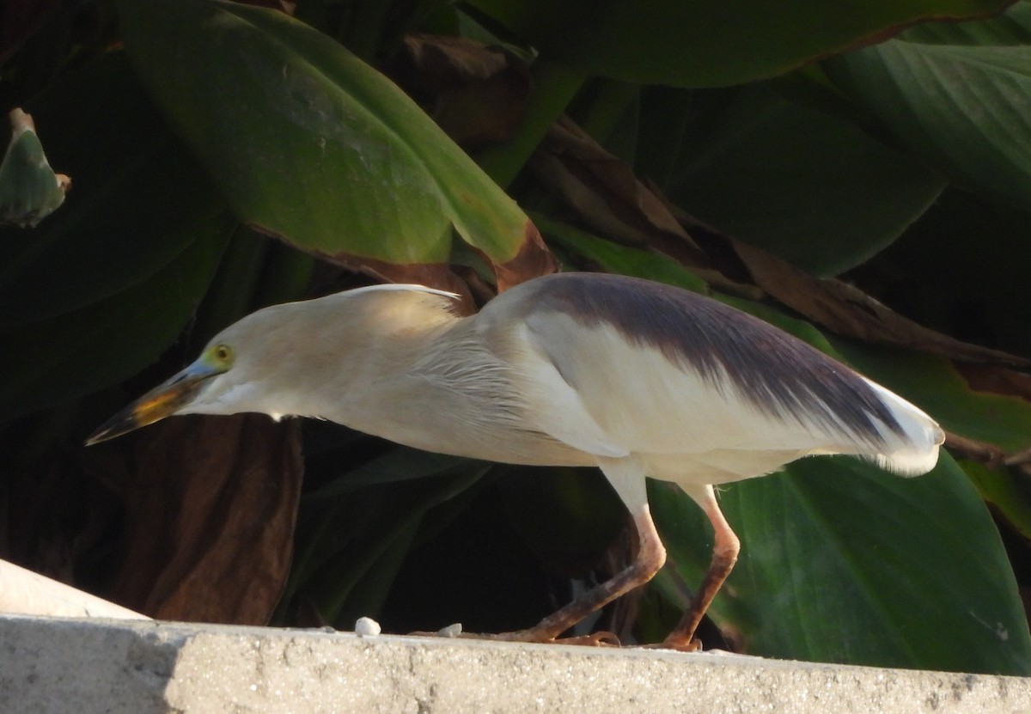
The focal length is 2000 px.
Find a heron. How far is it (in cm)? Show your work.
Position in the image: (558, 396)
Endpoints: (100, 427), (942, 440)
Span in pixels = √((942 - 100)² + (440 - 427)²) = 842 px
True span ≈ 37.0 cm
Distance = focal length · true span / span in pixels = 2000 · 37.0 / 842 = 87.9 cm
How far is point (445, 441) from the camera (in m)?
0.891
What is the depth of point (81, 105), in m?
1.075
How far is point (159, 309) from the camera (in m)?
1.081
